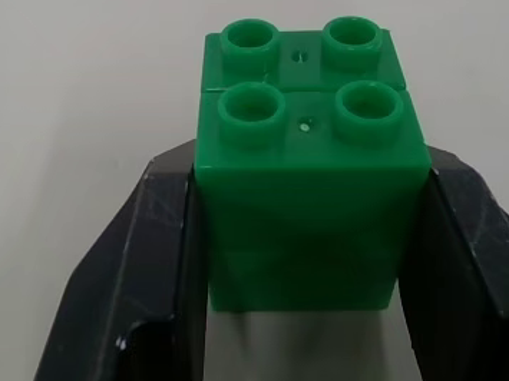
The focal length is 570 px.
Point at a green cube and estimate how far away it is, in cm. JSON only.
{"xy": [313, 164], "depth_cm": 7.4}
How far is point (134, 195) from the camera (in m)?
0.076
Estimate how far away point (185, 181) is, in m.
0.076
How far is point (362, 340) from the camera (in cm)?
8.5
